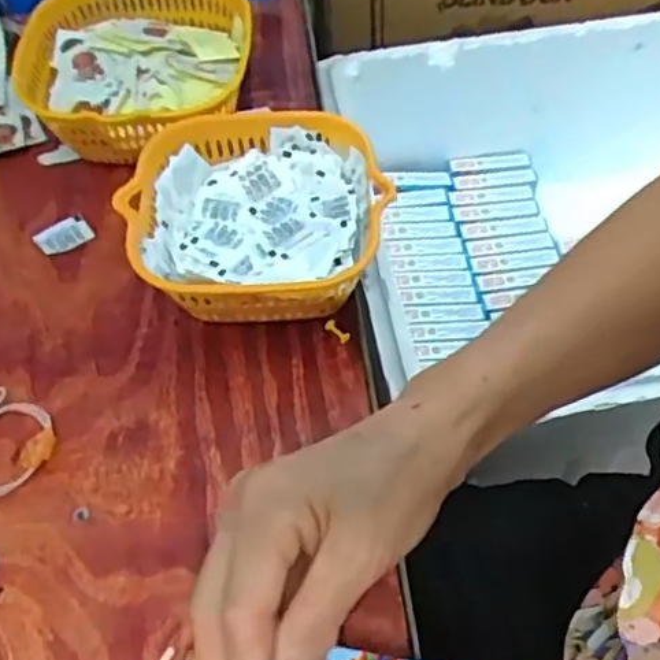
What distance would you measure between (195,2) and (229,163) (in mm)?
154

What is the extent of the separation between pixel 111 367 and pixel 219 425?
0.081m

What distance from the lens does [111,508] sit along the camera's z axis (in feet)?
1.311

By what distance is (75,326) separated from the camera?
467 millimetres

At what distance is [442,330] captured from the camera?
0.723 m

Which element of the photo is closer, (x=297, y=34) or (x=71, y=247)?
(x=71, y=247)

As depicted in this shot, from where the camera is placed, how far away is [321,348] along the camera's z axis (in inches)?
17.79

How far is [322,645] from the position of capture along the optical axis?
268 millimetres

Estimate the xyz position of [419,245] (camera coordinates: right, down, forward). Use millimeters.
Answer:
(92, -85, 782)

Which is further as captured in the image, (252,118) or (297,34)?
(297,34)

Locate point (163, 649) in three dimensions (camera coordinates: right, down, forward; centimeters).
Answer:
(-7.7, 14.8, 35.3)

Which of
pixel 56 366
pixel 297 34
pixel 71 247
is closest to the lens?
pixel 56 366

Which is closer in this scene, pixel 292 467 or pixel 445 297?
pixel 292 467

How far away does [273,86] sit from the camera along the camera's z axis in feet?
1.939

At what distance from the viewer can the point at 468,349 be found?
34.1cm

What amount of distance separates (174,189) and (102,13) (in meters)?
0.192

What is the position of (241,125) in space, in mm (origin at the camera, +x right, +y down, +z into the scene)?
(-52, -123, 479)

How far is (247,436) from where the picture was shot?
16.54 inches

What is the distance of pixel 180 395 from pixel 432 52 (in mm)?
457

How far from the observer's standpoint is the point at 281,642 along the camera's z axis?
0.877ft

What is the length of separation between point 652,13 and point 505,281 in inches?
11.70

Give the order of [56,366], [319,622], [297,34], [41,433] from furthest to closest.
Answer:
[297,34], [56,366], [41,433], [319,622]

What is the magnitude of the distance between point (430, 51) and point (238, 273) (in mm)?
393
